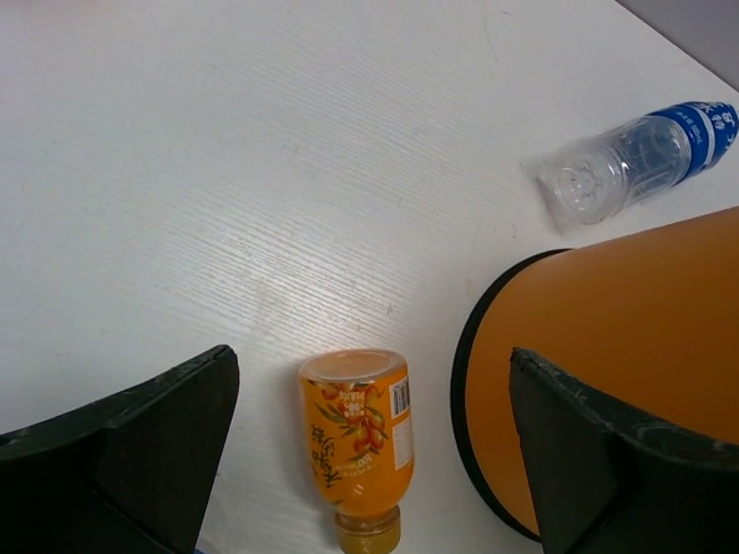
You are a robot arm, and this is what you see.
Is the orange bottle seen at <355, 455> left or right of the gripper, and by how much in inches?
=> From here, 0.5 inches left.
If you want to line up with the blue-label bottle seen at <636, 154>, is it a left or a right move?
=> I'd say right.
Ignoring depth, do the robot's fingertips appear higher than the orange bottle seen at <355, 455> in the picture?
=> Yes.
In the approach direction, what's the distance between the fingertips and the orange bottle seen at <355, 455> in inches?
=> 0.8 inches ahead.
